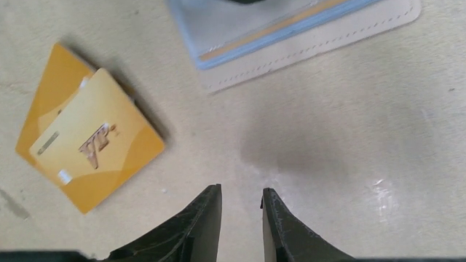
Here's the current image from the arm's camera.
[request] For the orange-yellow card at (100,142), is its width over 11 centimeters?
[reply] nope
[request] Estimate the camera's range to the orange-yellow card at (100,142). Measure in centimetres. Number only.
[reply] 17.8
